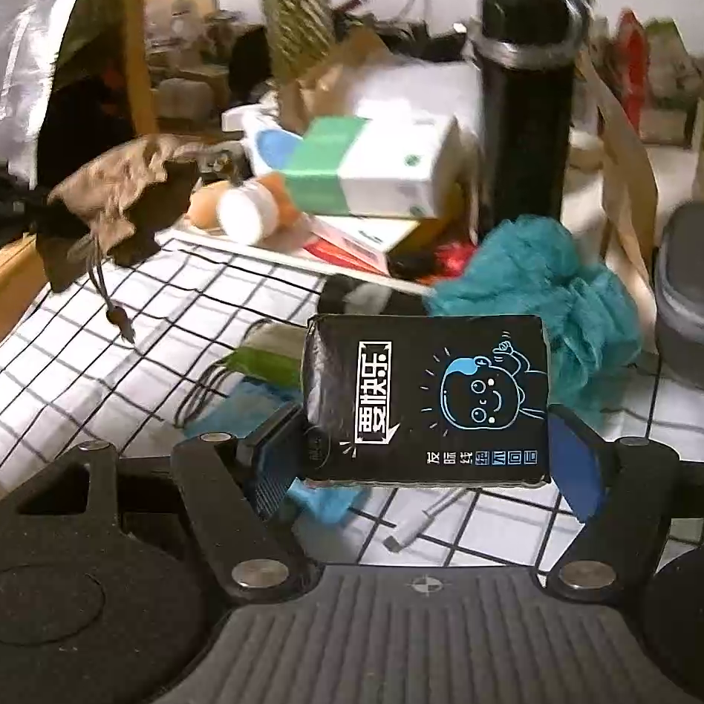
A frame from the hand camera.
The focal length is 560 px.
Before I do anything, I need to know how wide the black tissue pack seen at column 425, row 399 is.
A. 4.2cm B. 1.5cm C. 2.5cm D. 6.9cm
A
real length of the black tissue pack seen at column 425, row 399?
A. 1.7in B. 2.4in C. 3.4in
B
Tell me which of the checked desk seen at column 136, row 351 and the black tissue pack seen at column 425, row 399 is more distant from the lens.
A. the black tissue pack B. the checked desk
B
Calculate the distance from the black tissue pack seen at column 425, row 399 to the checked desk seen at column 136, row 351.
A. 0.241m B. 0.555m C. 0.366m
C
